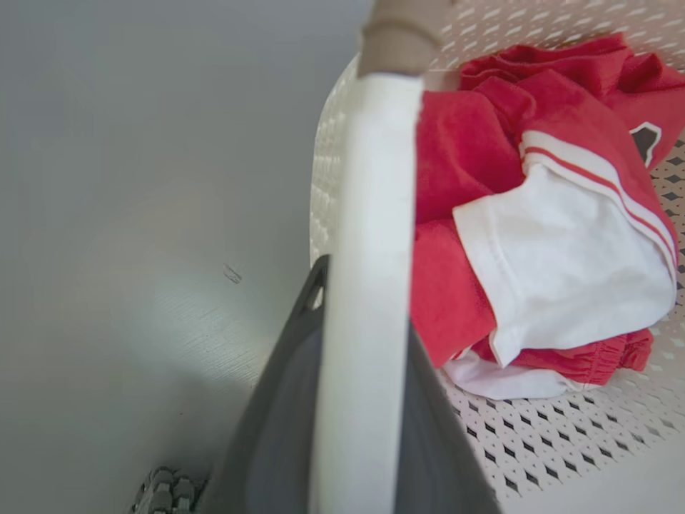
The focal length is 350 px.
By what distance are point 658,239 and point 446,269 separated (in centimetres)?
11.5

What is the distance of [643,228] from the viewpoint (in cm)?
16.4

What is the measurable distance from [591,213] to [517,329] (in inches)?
2.44

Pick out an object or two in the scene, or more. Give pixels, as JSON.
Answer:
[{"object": "white handle", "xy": [373, 179]}]

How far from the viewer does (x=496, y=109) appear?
167 mm

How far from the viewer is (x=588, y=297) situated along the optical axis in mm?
170

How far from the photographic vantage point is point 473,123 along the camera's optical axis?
0.158m

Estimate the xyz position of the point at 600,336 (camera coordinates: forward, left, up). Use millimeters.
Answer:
(178, -132, -41)

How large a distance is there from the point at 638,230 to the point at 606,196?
0.029 metres

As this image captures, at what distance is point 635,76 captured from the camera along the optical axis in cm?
18.6

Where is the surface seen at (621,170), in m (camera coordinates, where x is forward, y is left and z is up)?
(0.159, -0.129, 0.040)

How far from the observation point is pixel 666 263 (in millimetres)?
174

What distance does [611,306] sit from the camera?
175 millimetres

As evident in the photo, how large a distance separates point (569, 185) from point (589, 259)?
37 mm

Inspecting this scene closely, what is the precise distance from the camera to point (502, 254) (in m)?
0.150
